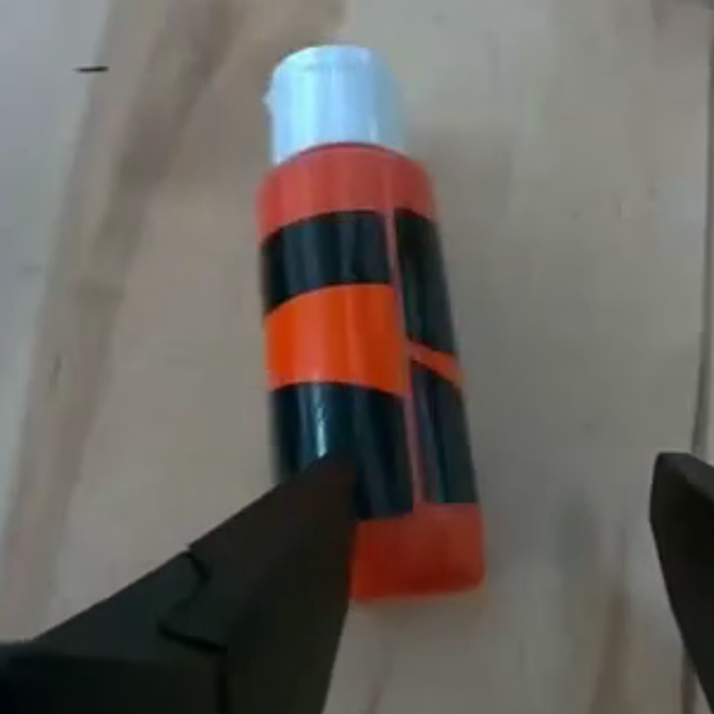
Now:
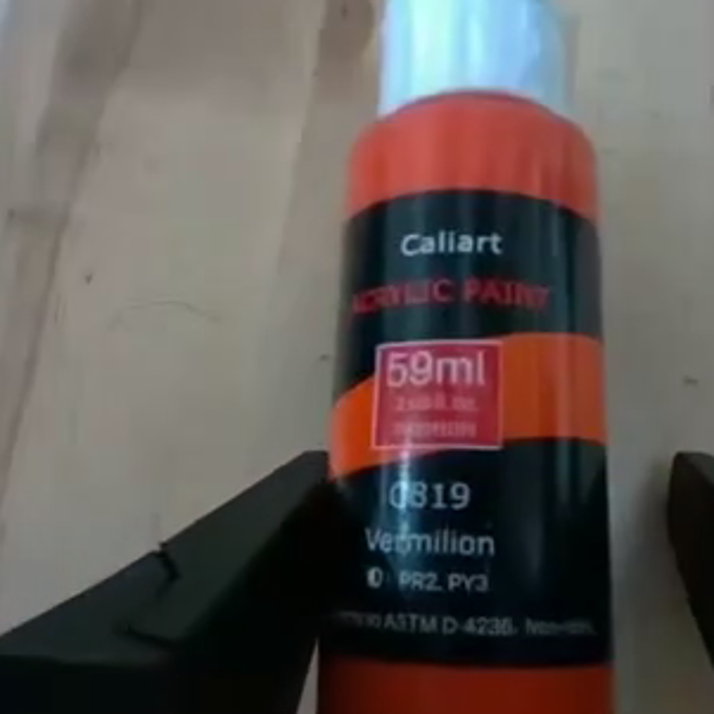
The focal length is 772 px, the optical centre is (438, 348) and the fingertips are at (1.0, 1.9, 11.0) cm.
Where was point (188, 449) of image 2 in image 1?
[201, 472]
